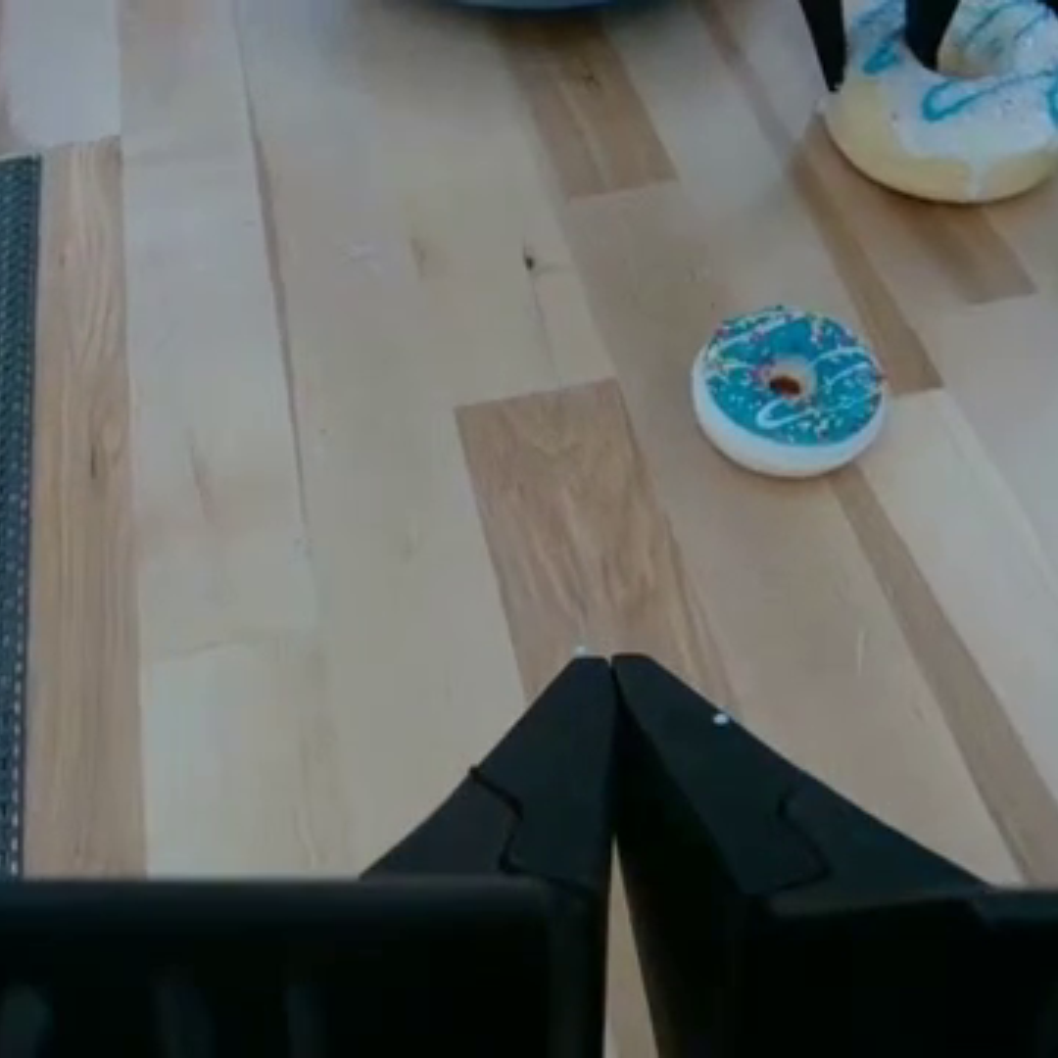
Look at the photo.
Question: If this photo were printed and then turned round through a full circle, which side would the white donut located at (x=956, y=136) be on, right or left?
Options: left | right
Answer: right

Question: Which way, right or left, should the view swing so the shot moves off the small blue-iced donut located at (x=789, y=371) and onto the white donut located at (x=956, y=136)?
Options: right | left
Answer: right

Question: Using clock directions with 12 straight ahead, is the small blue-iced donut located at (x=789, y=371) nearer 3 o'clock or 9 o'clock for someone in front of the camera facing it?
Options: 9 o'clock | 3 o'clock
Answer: 9 o'clock

